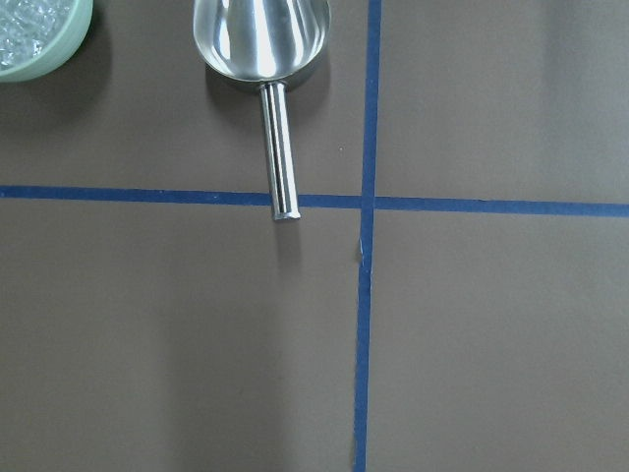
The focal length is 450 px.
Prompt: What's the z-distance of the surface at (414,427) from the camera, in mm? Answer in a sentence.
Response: Looking through the camera, the surface at (414,427) is about 347 millimetres away.

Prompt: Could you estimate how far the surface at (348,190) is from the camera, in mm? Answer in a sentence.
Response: Relative to the camera, the surface at (348,190) sits at a depth of 351 millimetres.

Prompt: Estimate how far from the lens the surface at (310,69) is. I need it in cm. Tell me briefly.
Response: The depth of the surface at (310,69) is 31.7 centimetres.

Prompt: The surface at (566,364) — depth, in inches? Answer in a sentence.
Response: From the lens, the surface at (566,364) is about 13.6 inches away.

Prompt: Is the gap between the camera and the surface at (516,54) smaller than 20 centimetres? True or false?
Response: false

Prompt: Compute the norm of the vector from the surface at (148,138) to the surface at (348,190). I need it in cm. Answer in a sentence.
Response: The direct distance between the surface at (148,138) and the surface at (348,190) works out to 16.1 centimetres.

